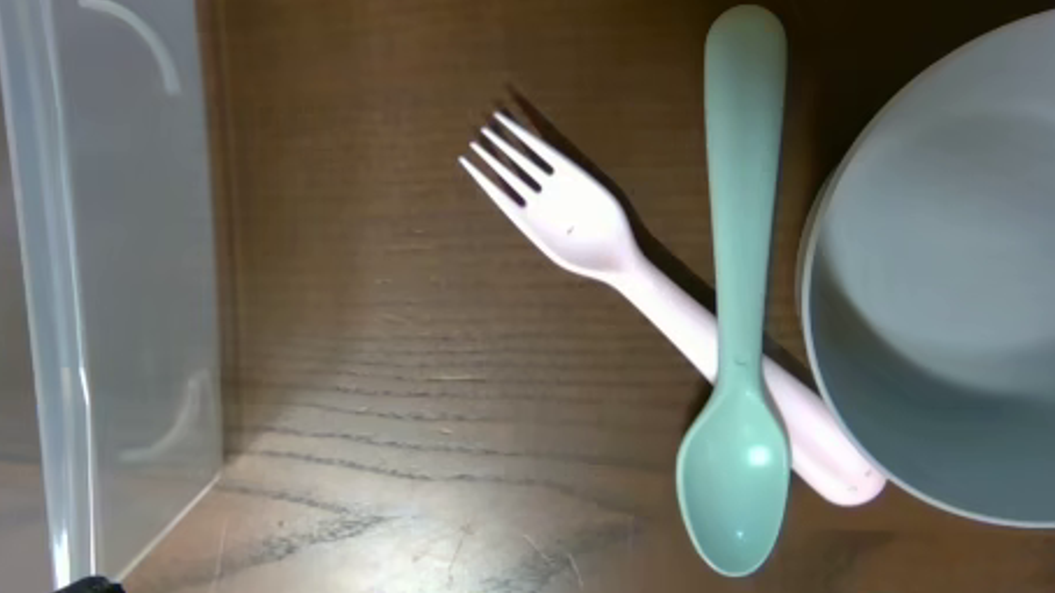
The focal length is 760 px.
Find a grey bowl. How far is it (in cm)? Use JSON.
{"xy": [1012, 284], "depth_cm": 21.6}
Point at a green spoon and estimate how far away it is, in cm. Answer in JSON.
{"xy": [740, 310], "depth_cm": 22.1}
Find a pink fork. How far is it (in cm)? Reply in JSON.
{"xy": [554, 205], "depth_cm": 22.3}
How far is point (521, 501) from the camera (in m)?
0.25
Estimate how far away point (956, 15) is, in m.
0.20
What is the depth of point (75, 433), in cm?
25.8
